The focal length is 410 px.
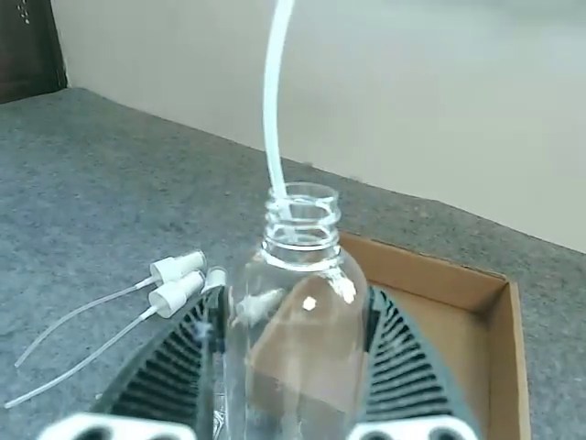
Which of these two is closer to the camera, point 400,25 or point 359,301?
point 359,301

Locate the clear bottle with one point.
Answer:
(295, 322)

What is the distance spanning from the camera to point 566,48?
0.361 m

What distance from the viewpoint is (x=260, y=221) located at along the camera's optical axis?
0.424 m

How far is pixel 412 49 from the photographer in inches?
16.59

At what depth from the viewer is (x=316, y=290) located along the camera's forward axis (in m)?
0.104

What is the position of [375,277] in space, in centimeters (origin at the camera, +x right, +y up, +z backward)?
(6.2, -4.9, -35.5)

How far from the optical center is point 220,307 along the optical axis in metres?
0.112

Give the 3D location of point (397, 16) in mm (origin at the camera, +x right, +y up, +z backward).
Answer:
(94, 204, -416)

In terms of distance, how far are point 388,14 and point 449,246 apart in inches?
9.50

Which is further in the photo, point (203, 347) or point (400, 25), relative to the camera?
point (400, 25)

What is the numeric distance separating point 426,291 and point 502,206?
169mm

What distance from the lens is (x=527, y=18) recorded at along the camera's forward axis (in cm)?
36.5

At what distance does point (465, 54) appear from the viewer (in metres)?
0.401

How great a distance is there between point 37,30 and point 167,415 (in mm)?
765

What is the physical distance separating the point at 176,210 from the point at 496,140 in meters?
0.336

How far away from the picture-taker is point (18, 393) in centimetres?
24.9

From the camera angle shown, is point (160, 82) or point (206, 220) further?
point (160, 82)
